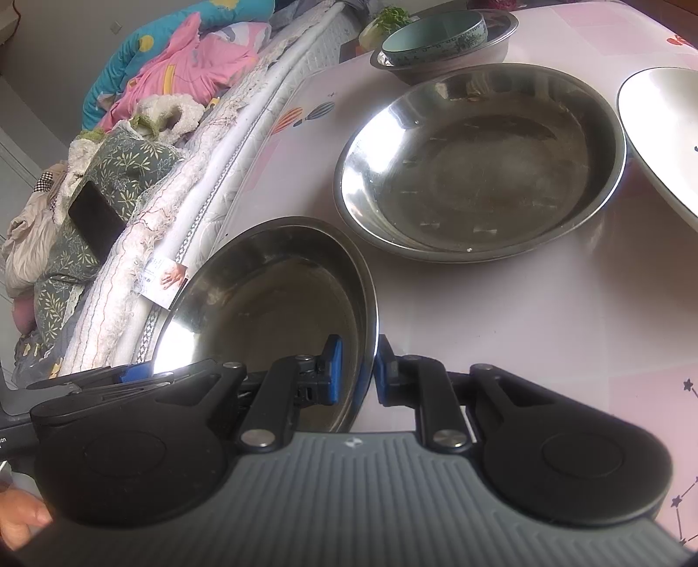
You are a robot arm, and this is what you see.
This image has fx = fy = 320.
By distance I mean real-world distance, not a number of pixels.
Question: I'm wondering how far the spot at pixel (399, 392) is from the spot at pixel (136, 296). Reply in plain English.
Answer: Just about 36.0 cm.

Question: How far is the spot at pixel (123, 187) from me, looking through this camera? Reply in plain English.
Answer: 42.5 cm, roughly.

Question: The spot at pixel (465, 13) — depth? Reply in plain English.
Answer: Its depth is about 25.6 cm.

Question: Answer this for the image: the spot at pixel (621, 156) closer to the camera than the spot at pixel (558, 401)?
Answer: no

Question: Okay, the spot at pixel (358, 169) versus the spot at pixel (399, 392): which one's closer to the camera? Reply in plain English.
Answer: Should be the spot at pixel (399, 392).

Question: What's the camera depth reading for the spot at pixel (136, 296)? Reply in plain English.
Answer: Looks like 32.7 cm.

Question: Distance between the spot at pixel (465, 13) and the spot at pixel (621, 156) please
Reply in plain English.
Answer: It's about 25.8 cm.

